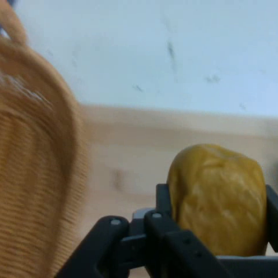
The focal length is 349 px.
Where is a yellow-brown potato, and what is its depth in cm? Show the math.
Location: (218, 196)
Opposite edges: (171, 200), (265, 200)
Size in the image = 265 - 171 = 94 px
Real size ≈ 4.2 cm
Distance = focal length * real size / size in the image = 349 * 4.2 / 94 = 15.6 cm
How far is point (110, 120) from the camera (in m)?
0.373
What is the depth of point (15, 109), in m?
0.346
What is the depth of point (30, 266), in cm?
29.1
